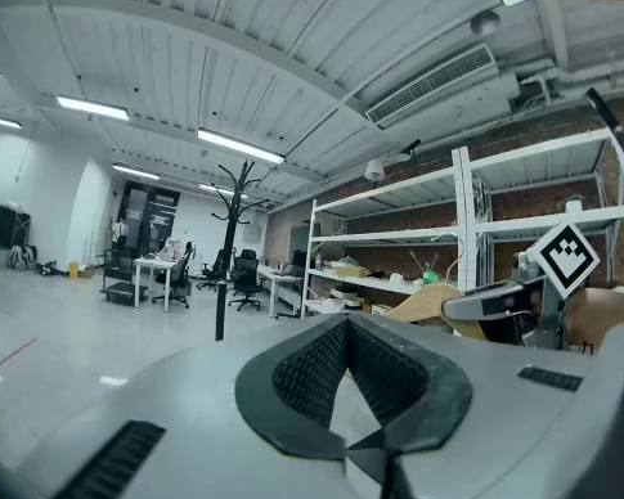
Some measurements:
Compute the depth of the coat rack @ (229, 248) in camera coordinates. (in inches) 45.2 inches
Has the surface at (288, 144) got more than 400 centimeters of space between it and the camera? Nope
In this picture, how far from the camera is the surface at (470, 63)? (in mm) 707 millimeters
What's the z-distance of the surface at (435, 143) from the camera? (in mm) 1617 millimeters
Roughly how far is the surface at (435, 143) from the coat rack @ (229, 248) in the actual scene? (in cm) 218.0 centimeters
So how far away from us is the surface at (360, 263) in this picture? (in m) 2.657 meters
